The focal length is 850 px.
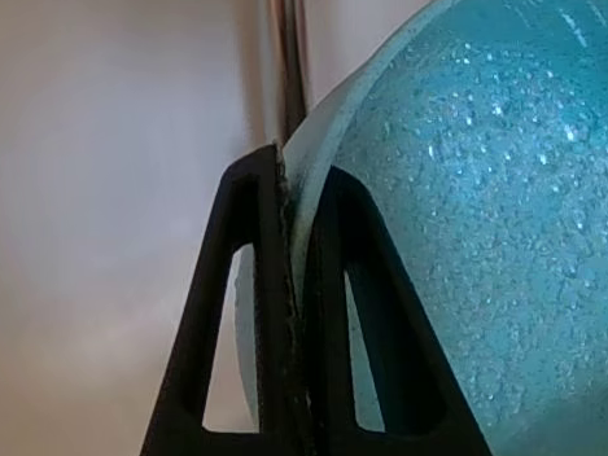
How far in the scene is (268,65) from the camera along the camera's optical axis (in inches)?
19.69

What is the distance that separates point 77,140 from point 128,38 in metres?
0.062

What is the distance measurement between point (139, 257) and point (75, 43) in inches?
5.66

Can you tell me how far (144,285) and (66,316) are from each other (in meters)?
0.052

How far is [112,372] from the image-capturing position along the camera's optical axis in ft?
1.709

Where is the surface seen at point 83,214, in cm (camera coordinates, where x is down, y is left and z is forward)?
(-0.7, 12.7, 47.4)

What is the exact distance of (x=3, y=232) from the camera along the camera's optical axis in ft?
1.471

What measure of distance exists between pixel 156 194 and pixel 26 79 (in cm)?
11.1

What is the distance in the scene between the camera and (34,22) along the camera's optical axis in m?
0.403

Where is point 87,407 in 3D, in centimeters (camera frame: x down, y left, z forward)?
(10.9, 13.2, 50.3)

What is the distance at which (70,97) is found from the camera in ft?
1.426

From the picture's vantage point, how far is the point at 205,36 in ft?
1.524

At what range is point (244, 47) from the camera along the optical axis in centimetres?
48.2

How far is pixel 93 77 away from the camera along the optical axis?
43.6 cm

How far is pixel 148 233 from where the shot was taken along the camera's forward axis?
19.91 inches

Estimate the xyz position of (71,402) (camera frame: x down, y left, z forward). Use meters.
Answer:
(0.107, 0.143, 0.506)
